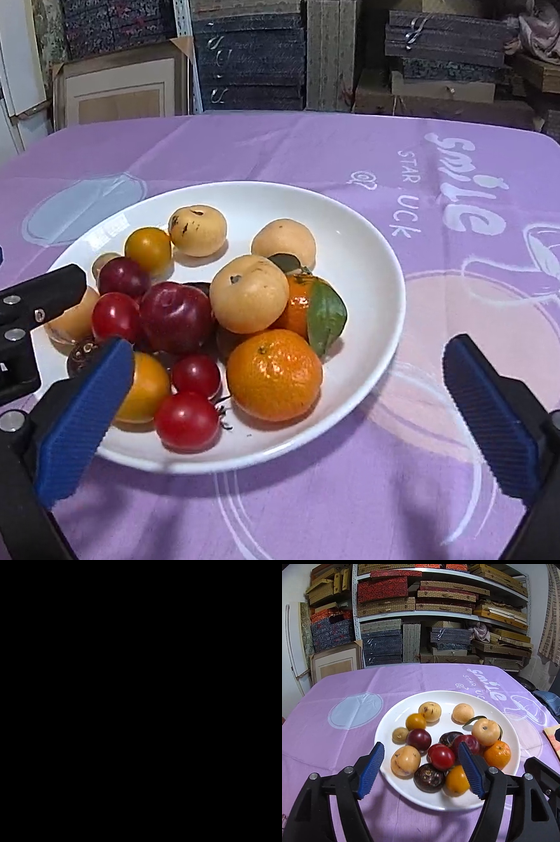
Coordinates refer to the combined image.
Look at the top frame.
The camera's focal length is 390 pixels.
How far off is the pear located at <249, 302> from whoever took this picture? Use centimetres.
Approximately 19.0 cm.
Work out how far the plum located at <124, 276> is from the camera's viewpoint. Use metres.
Approximately 0.235 m.
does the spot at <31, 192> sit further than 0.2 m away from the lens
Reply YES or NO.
YES.
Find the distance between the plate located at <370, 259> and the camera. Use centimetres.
Approximately 26.4 cm.
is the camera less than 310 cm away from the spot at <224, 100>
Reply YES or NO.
YES.
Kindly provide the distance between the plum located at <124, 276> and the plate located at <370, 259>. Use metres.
Approximately 0.164 m.
